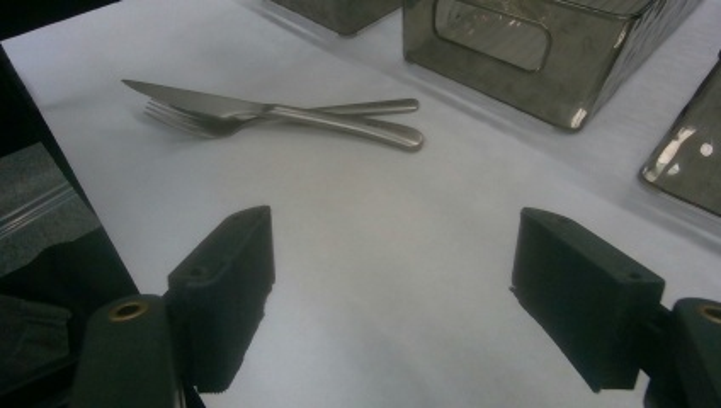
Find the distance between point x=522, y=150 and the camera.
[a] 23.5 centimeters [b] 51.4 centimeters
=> [a] 23.5 centimeters
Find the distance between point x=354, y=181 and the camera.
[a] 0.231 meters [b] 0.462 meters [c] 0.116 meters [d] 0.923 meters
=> [a] 0.231 meters
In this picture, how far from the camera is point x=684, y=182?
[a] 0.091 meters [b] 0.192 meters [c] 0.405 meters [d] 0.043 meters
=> [b] 0.192 meters
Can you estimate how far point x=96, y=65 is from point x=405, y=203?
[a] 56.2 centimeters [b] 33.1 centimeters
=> [b] 33.1 centimeters
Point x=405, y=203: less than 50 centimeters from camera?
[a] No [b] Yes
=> [b] Yes
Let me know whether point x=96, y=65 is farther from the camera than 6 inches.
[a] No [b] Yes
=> [b] Yes
